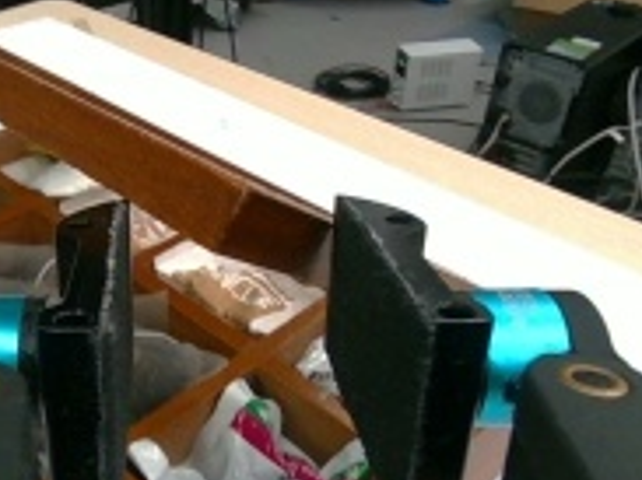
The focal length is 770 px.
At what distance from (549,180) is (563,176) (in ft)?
0.13

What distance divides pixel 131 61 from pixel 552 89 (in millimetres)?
1134

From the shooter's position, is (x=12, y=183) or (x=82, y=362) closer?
(x=82, y=362)

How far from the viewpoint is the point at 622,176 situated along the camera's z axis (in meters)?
1.64

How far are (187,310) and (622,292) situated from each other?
0.22m

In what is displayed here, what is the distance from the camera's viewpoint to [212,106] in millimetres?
503

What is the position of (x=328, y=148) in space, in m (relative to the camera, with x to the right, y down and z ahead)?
(0.002, -0.053, 0.470)

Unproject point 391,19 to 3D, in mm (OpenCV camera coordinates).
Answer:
(213, -728, 2695)

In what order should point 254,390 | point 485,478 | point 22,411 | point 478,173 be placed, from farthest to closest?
point 478,173
point 485,478
point 254,390
point 22,411

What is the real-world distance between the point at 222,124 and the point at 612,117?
4.372ft

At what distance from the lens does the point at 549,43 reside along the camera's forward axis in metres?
1.56

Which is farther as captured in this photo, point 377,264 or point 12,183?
point 12,183

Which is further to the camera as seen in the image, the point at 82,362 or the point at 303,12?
the point at 303,12

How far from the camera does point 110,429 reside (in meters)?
0.08

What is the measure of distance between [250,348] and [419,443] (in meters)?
0.16

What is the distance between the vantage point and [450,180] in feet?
1.54

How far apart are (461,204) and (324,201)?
7.4 centimetres

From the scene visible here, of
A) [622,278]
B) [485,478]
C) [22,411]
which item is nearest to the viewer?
[22,411]

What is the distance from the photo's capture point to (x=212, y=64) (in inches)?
23.08

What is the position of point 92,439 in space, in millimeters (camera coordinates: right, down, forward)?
(-24, 21, 76)

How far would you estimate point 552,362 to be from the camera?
0.262 feet

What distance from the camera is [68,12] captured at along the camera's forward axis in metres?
0.69

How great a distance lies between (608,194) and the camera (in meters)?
1.67
